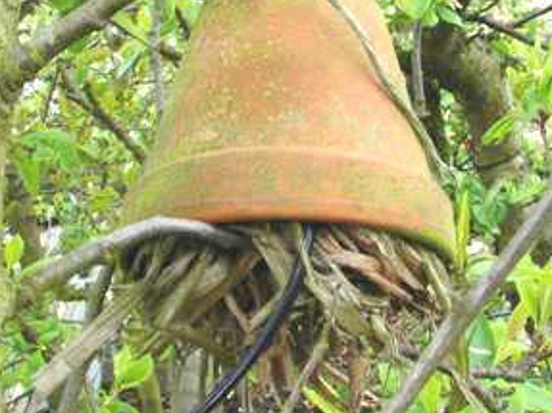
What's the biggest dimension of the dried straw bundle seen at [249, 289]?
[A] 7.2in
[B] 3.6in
A
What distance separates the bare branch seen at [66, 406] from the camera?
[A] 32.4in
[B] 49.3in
A
